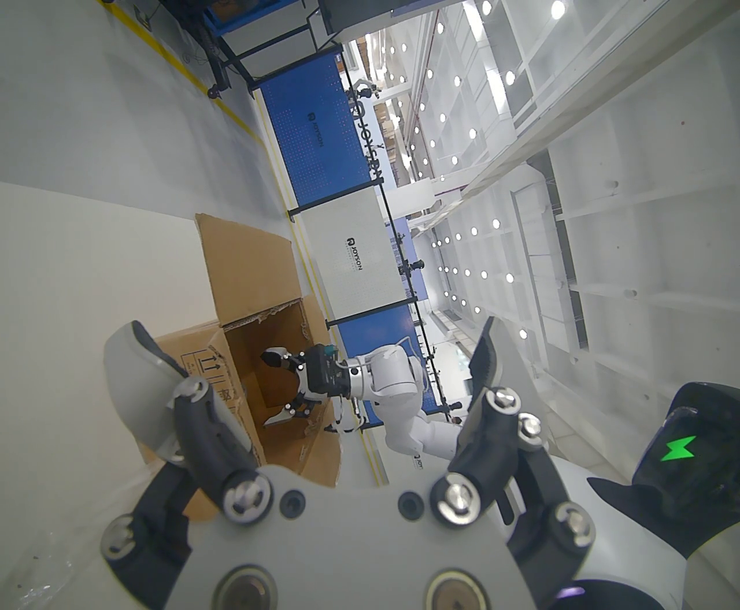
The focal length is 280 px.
From the viewpoint of this photo, the box at [247, 276] is 1 foot away.
Between the spot at pixel [235, 125] and the spot at pixel [557, 67], the one more in the foreground is the spot at pixel [235, 125].
Measured point to point, the box at [247, 276] and the spot at pixel [629, 177] are 17 feet apart.
